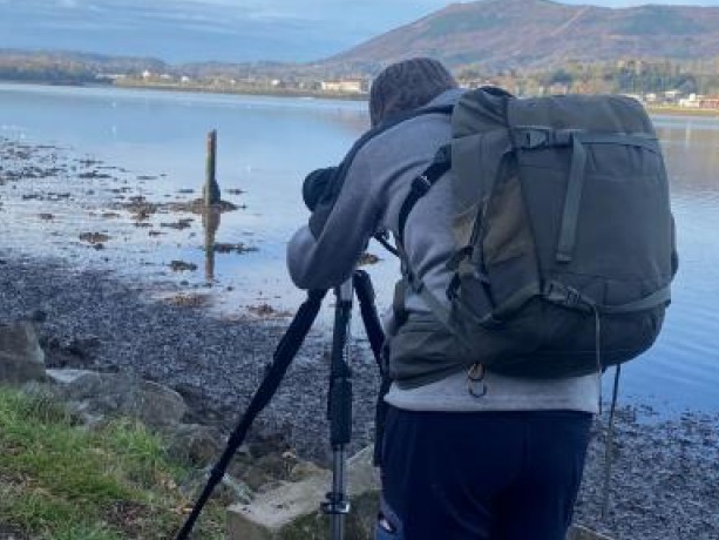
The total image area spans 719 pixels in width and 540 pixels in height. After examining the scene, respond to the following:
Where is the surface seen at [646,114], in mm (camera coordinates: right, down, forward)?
(685, -371, 2571)

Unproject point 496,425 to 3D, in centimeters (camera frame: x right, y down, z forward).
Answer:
(31, 36, 247)

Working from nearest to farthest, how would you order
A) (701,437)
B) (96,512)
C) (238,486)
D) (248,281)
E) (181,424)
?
(96,512)
(238,486)
(181,424)
(701,437)
(248,281)

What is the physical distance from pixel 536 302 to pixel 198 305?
14838mm

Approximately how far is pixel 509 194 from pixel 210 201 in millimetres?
27358

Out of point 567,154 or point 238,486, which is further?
point 238,486

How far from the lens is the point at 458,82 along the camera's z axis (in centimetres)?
293

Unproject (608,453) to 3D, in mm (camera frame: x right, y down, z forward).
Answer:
(699, 516, 3028)

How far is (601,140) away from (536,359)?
1.69ft

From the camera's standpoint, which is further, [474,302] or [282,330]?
[282,330]

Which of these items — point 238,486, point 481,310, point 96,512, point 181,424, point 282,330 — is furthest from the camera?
point 282,330

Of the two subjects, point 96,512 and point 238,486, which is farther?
point 238,486

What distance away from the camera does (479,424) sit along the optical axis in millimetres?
2465

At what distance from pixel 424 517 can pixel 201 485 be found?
2.73 meters

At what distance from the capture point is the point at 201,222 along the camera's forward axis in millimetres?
26894

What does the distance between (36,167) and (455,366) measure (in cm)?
3822

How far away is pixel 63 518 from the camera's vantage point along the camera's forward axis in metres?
4.13

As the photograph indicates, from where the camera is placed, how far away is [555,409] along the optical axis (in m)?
2.51

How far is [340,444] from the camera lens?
10.1 feet

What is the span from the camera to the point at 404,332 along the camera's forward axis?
2581 millimetres

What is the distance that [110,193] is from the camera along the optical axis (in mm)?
31841

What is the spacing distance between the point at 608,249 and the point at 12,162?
39.9 m

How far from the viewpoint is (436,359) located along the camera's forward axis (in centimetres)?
249
